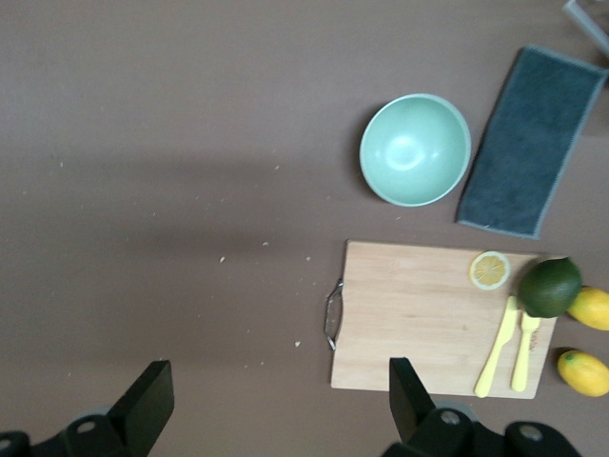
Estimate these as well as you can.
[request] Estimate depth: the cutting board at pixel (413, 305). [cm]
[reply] Approximately 53.9 centimetres.
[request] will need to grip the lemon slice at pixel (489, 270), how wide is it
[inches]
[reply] Approximately 2.4 inches.
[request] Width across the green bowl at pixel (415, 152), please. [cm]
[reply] Approximately 13.1 centimetres.
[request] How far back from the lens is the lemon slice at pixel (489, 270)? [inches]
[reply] Approximately 20.7 inches.
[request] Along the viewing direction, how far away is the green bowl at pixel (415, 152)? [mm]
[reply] Approximately 483 millimetres.
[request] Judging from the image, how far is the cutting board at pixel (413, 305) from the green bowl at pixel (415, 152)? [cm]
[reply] Approximately 21.9 centimetres.
